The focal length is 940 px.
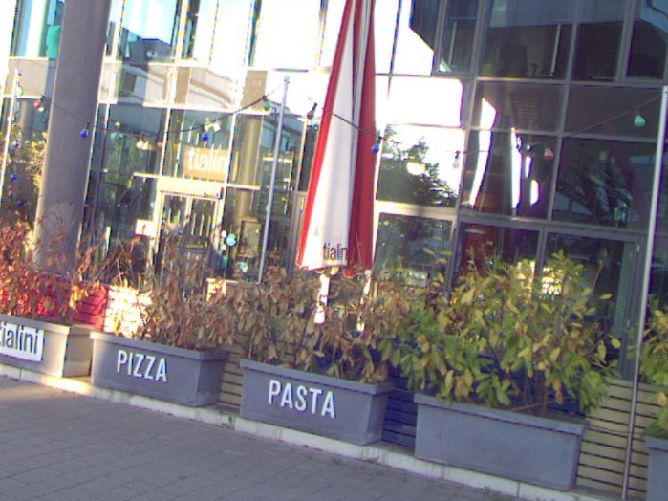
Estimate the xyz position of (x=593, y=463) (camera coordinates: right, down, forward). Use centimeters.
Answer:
(165, 134, 667)

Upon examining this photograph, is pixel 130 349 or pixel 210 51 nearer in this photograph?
pixel 130 349

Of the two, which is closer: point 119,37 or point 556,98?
point 556,98

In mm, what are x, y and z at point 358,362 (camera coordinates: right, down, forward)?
(153, 794, 7116)

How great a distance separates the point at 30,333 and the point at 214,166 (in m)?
9.87

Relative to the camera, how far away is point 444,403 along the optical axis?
646cm

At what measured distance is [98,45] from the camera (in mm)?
11546

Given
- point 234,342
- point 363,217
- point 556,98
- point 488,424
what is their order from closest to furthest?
1. point 488,424
2. point 234,342
3. point 363,217
4. point 556,98

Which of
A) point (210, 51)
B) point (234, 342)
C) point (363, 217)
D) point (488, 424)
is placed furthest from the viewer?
point (210, 51)

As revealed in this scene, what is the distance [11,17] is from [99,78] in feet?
26.1

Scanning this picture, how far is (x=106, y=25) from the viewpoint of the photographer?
38.1ft

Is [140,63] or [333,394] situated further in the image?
[140,63]

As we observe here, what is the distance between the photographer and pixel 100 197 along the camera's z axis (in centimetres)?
1761

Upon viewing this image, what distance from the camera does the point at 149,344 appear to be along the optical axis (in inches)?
298

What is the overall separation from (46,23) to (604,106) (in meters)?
10.8

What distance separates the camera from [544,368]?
6238 mm

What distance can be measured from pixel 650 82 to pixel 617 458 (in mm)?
9089

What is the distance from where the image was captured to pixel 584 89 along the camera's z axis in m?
14.9

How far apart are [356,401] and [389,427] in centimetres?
55

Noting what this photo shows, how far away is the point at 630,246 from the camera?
14.6 metres

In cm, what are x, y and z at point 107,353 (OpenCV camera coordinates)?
(-180, 79, 732)

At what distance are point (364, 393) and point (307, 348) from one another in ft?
2.56

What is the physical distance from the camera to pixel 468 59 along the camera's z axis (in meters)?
15.5
